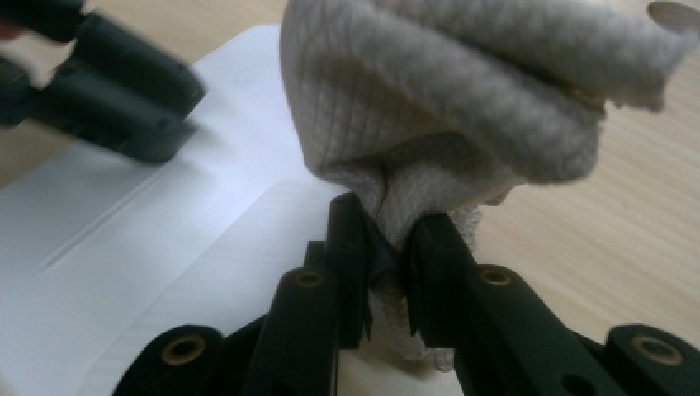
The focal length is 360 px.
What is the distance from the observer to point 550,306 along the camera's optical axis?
0.13 meters

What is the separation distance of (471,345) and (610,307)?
103mm

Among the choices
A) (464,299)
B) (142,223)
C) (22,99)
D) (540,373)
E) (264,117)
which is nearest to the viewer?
(540,373)

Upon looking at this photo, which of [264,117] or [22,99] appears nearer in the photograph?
[22,99]

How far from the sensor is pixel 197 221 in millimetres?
121

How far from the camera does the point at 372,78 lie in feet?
0.20

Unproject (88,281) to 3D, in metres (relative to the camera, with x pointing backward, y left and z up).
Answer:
(-0.108, 0.079, -0.025)

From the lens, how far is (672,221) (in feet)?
0.52

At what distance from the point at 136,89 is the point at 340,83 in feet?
0.34

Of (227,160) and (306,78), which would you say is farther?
(227,160)

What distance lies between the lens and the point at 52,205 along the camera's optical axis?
0.12 metres

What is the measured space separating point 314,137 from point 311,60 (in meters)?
0.02

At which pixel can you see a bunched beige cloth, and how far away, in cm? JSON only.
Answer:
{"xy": [463, 91], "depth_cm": 5.4}

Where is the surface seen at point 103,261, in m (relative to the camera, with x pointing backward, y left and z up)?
(-0.111, 0.077, -0.020)

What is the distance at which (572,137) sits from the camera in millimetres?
53

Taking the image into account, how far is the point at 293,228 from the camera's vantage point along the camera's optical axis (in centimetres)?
11.7

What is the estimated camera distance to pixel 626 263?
0.15m

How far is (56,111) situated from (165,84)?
3.6cm
